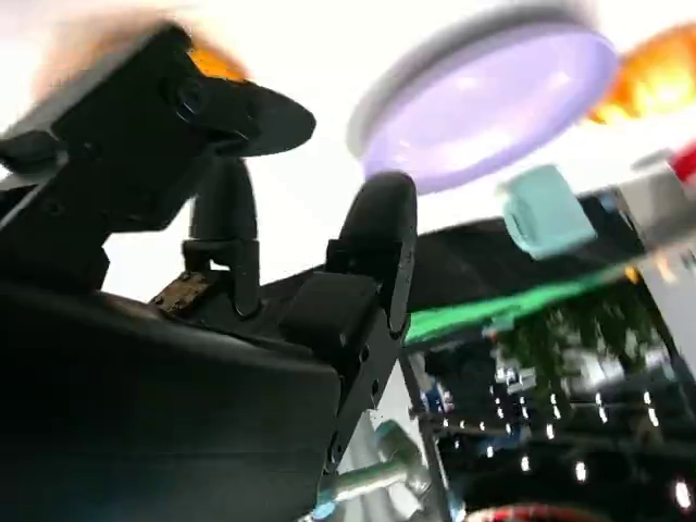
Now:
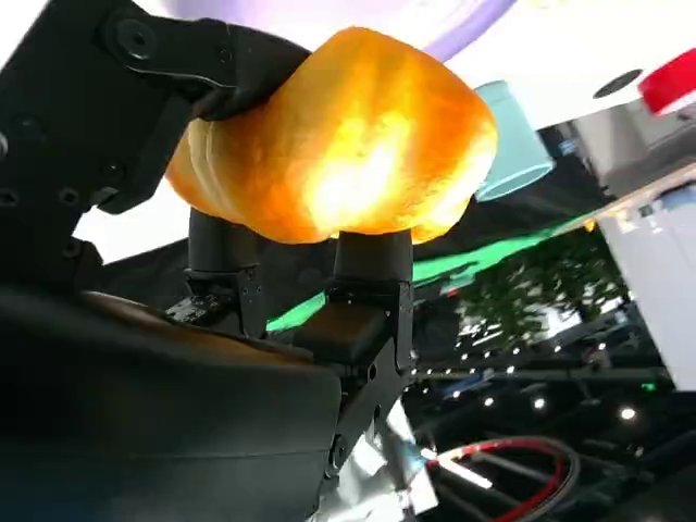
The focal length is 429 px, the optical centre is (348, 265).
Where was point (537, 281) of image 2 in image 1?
[576, 326]
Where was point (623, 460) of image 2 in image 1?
out of view
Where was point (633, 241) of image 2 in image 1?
[676, 290]
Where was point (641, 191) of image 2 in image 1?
[683, 243]
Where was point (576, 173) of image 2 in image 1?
[616, 226]
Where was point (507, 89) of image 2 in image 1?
[553, 170]
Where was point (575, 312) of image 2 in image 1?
[617, 360]
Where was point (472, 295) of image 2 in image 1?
[509, 338]
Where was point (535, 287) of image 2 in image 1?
[574, 332]
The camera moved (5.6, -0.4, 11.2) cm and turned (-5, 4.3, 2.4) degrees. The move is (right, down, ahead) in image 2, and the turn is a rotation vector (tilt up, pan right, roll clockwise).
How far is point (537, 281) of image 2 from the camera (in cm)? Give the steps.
In image 1: (576, 326)
Lens distortion: small
Without the rotation = (576, 326) rotated by (5, -4.3, -2.4) degrees = (536, 278)
Disparity in y = 278 - 281 = -3 px, too small to triangulate
Depth by eye ~ 363.8 cm
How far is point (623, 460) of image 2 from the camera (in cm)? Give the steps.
In image 1: out of view, so can't triangulate
Depth by eye ~ 357.4 cm
